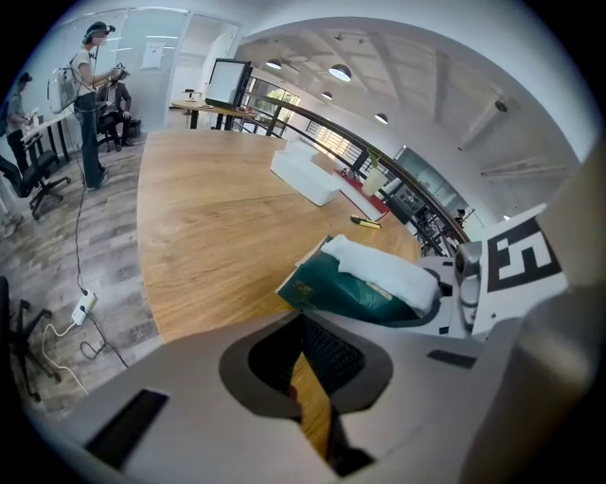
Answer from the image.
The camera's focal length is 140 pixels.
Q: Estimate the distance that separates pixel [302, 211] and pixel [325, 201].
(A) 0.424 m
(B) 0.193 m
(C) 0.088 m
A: C
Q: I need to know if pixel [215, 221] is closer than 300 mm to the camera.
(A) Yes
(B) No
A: A
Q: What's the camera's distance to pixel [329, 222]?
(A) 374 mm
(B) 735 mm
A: A
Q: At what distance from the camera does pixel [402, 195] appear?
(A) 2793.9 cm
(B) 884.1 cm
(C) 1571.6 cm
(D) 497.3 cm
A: D
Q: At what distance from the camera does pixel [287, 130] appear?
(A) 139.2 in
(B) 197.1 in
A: B
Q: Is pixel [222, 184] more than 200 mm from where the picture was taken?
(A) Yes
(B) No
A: A
